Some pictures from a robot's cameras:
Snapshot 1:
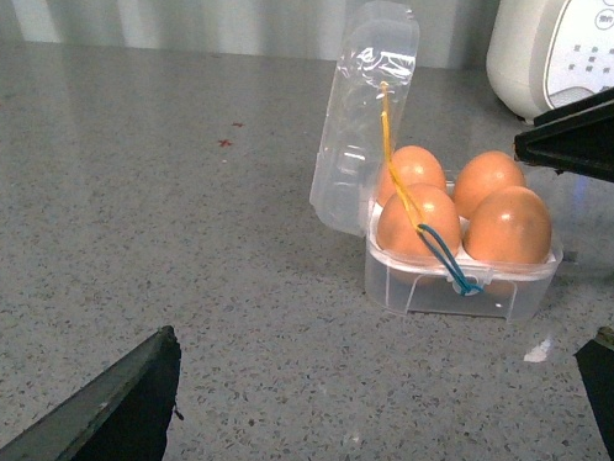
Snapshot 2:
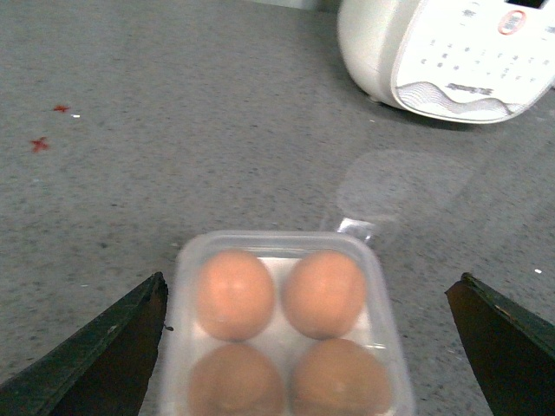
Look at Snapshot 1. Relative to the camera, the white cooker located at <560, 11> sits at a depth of 42 cm.
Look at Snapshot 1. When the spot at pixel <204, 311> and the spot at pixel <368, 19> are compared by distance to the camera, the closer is the spot at pixel <368, 19>.
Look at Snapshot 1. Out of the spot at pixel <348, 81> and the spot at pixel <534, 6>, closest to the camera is the spot at pixel <348, 81>.
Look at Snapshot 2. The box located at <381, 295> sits 19 cm from the camera.
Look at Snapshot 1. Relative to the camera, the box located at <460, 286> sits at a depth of 23 cm.
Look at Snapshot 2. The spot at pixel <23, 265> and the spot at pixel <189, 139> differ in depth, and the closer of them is the spot at pixel <23, 265>.
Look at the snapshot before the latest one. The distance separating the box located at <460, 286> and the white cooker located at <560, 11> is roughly 33 cm.
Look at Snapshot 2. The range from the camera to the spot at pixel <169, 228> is 23 cm.
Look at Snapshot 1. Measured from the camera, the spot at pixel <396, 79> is 21 cm away.
